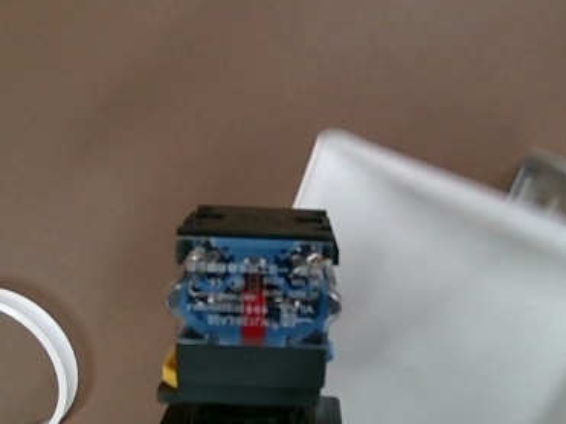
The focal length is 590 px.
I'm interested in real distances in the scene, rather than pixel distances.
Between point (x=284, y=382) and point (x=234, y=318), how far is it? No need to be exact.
18 millimetres
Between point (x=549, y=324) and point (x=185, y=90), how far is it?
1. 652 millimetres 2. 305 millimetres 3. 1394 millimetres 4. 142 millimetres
2. 305 millimetres
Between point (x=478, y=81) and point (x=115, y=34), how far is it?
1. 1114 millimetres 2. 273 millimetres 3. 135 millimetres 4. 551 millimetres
2. 273 millimetres
